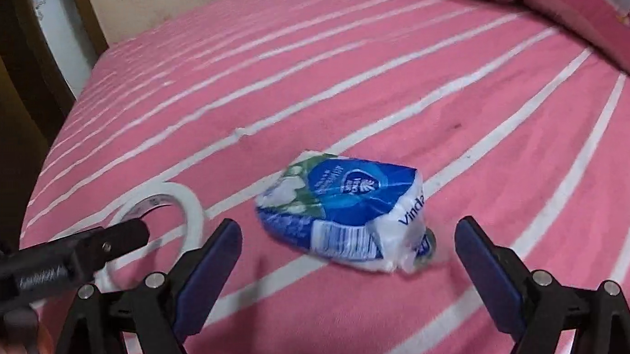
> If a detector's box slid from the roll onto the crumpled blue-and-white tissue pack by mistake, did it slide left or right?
Right
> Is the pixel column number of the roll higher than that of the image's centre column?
No
